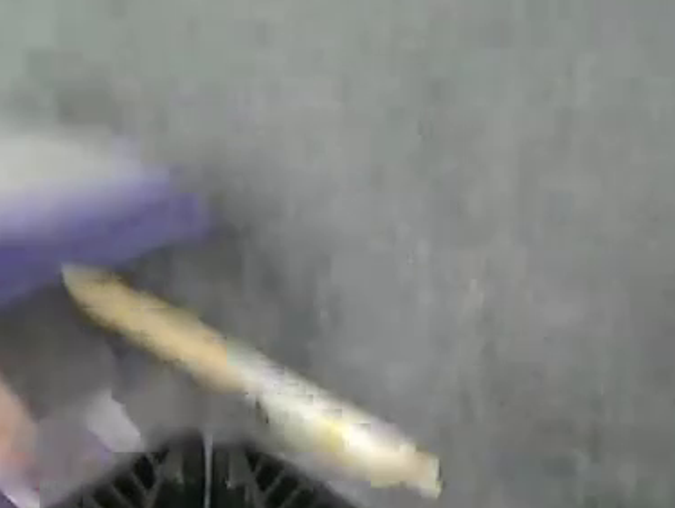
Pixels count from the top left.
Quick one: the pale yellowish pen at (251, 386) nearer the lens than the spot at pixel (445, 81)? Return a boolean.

True

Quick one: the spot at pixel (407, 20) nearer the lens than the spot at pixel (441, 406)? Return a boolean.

False

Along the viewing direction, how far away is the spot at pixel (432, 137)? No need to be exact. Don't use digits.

Thirty-two centimetres.

